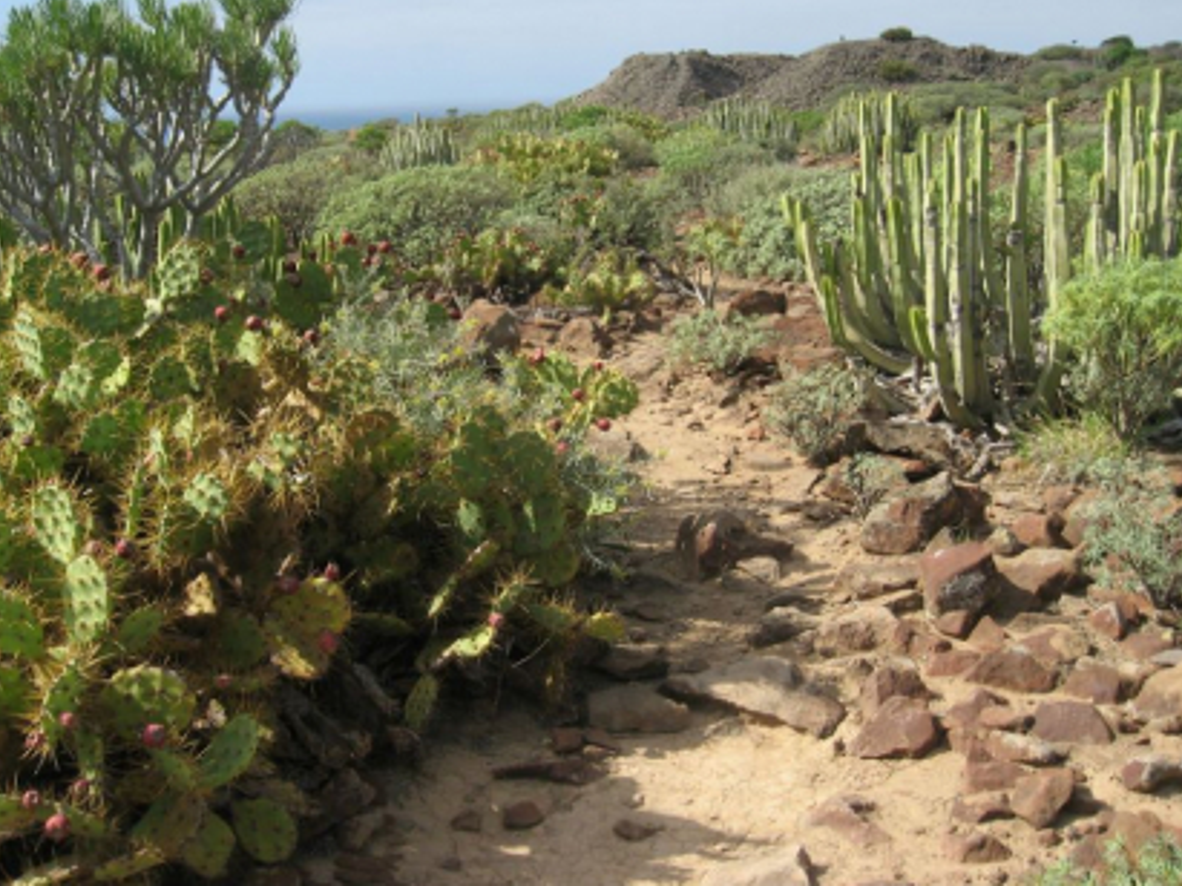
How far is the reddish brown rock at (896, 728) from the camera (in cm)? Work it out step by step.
Edges: (855, 734), (941, 734)
Physical span ≈ 25.4 cm
Span in the image = 941 − 855 = 86 px
Focal length ≈ 1410 px
Depth = focal length × physical span ÷ span in the image = 1410 × 25.4 ÷ 86 = 416.4 cm
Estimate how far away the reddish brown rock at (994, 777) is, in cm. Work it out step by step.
Edges: (961, 777), (1027, 772)
Physical span ≈ 17.9 cm
Span in the image = √((1027 − 961)² + (777 − 772)²) = 66 px
Depth = focal length × physical span ÷ span in the image = 1410 × 17.9 ÷ 66 = 382.4 cm
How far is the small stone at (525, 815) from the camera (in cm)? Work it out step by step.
Edges: (500, 815), (544, 815)
Physical span ≈ 12.4 cm
Span in the image = 544 − 500 = 44 px
Depth = focal length × physical span ÷ span in the image = 1410 × 12.4 ÷ 44 = 397.4 cm
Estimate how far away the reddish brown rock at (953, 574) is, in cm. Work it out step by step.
Edges: (918, 578), (996, 578)
Physical span ≈ 26.9 cm
Span in the image = 996 − 918 = 78 px
Depth = focal length × physical span ÷ span in the image = 1410 × 26.9 ÷ 78 = 486.3 cm
